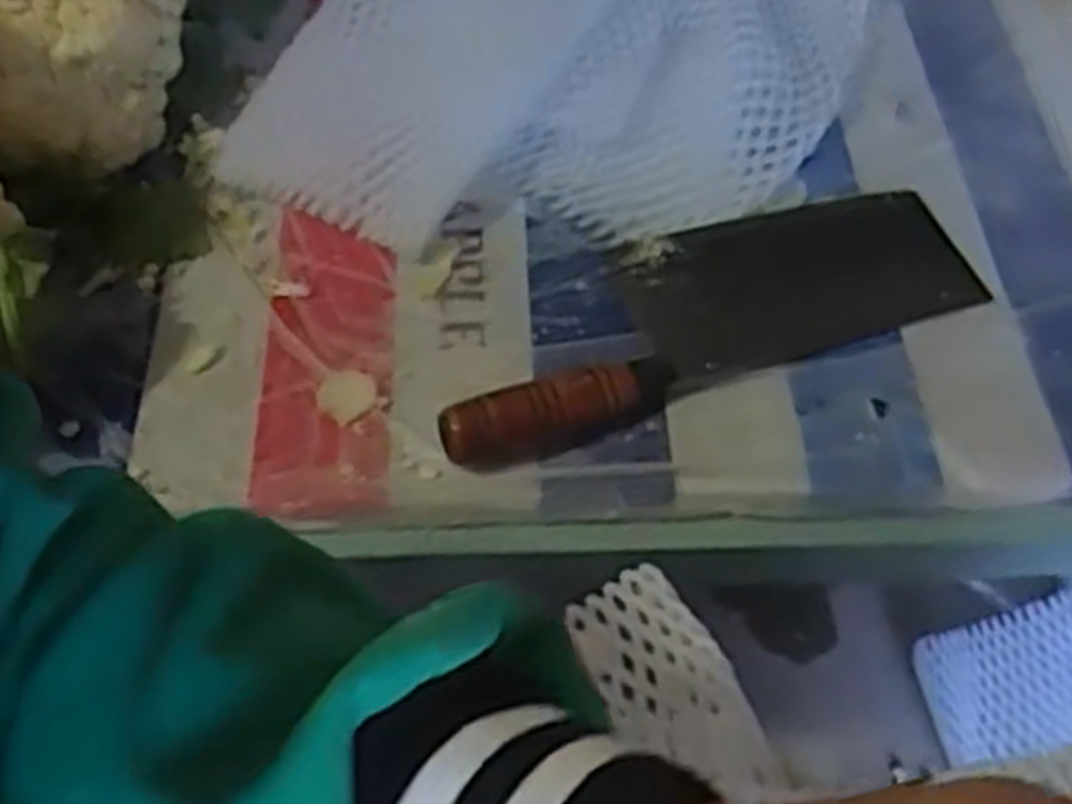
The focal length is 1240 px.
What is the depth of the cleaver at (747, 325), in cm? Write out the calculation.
Endpoints: (436, 429), (955, 243)
Physical size: about 26.0 cm
Size in the image = sqrt((955 - 436)^2 + (429 - 243)^2) = 551 px
Depth = focal length * physical size / size in the image = 1240 * 26.0 / 551 = 58.5 cm
